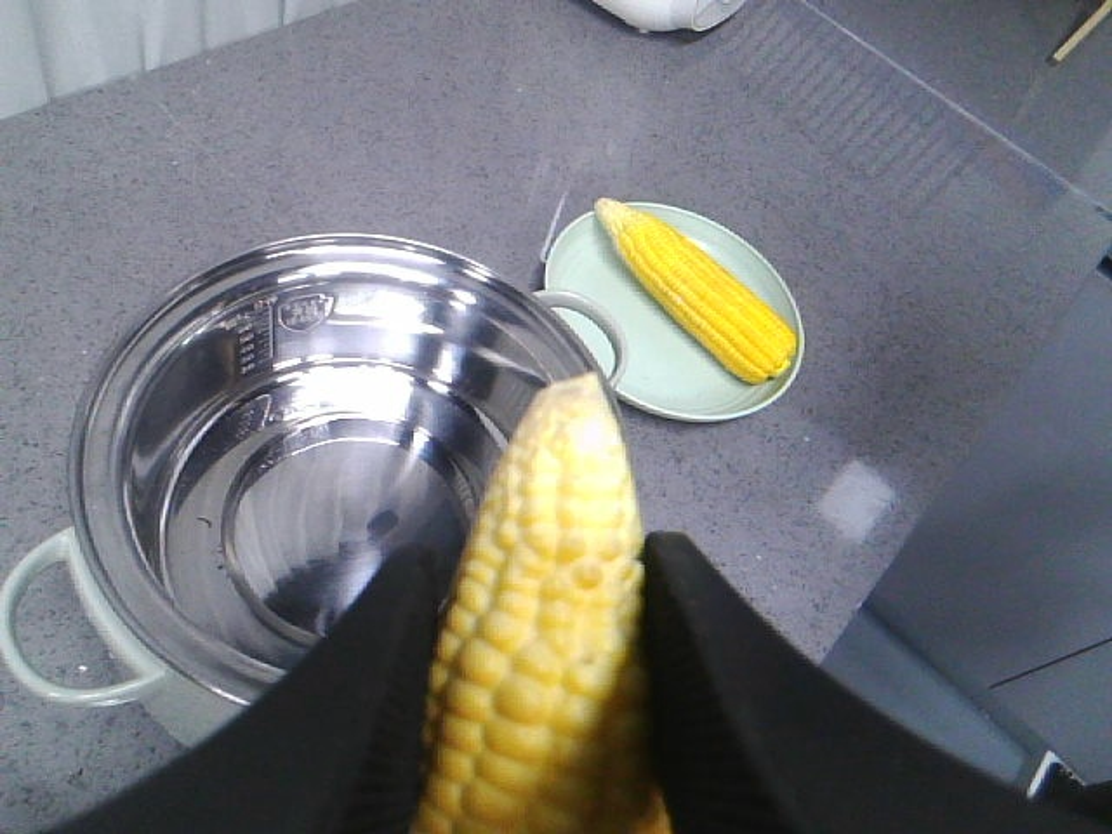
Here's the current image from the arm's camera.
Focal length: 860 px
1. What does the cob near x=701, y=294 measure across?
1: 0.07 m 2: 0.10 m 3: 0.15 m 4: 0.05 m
4
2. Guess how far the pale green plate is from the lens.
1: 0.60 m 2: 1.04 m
1
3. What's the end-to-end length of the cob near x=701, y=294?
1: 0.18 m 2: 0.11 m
1
